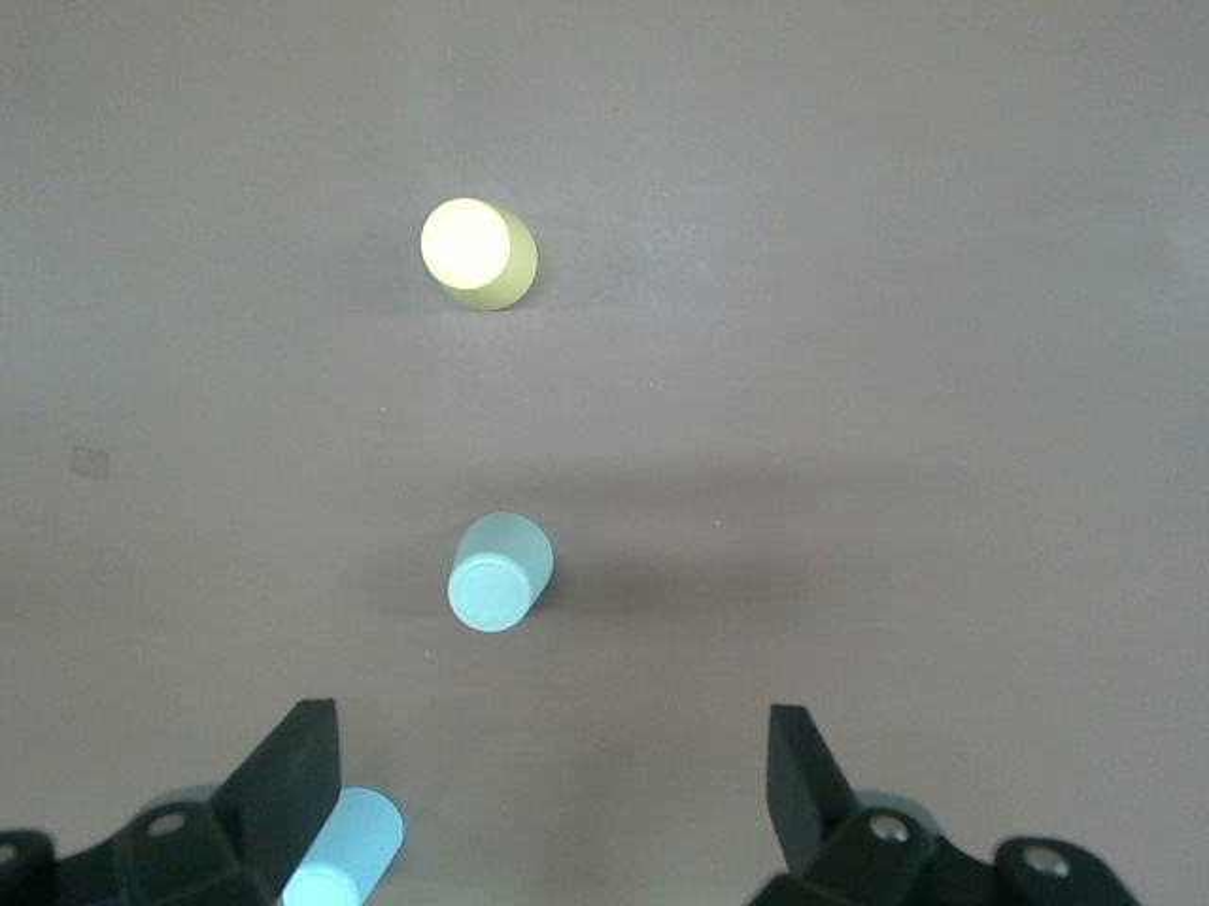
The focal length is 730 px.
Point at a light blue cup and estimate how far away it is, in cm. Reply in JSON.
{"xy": [505, 555], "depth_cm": 49.2}
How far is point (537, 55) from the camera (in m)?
0.520
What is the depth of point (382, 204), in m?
0.537
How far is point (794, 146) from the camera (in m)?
0.527
